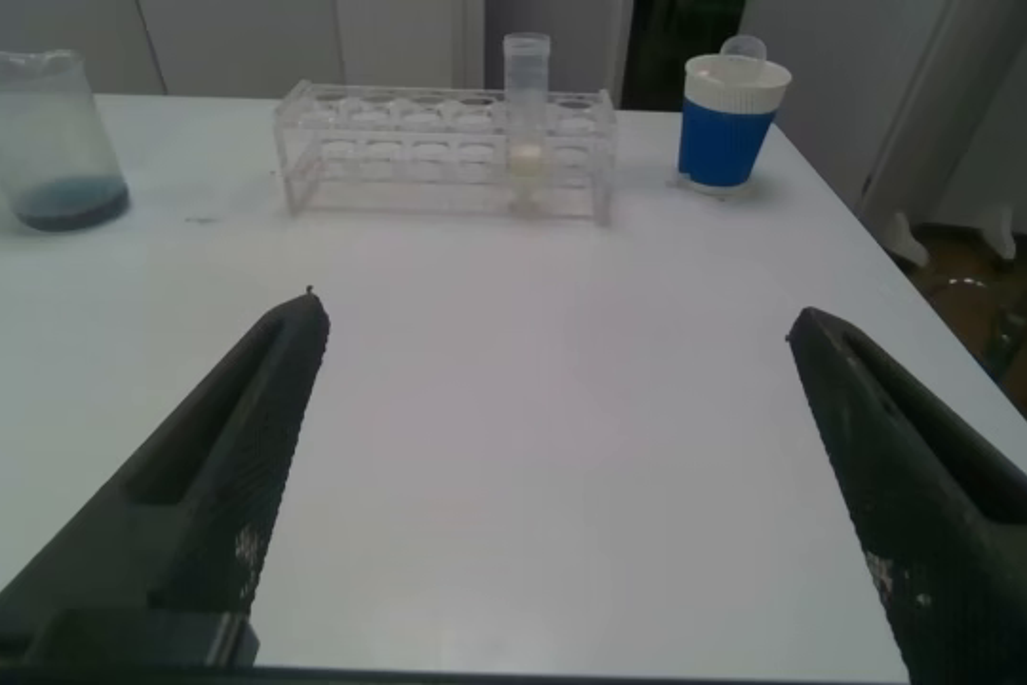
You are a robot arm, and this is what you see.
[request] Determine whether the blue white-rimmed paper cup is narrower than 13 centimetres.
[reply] yes
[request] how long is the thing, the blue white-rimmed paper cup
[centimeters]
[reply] 10.0 centimetres
